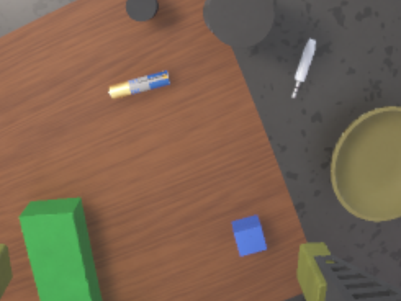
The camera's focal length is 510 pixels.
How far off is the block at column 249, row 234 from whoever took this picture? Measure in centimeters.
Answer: 38.2 centimeters
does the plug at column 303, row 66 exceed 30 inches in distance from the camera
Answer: no
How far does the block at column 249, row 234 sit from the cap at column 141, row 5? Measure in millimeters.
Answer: 187 millimeters
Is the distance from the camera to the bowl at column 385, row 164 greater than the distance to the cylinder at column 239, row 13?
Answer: yes
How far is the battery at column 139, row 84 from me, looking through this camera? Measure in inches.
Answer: 14.1 inches
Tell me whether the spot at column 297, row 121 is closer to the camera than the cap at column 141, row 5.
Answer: no
